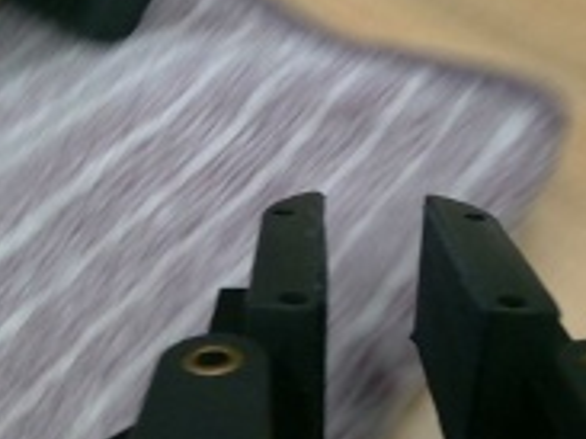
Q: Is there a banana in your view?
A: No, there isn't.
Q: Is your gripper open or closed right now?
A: It's open.
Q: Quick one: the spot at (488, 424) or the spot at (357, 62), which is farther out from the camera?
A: The spot at (357, 62) is more distant.
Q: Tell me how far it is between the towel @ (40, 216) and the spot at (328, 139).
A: 2.8 inches
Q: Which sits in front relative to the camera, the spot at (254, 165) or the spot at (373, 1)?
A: the spot at (254, 165)
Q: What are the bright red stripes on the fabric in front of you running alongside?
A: The stripes are whitish, not red.
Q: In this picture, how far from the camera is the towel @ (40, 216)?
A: Maybe 6.3 inches.
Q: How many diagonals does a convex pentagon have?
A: A convex pentagon has five diagonals.
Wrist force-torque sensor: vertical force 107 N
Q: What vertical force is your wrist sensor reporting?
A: 107 N
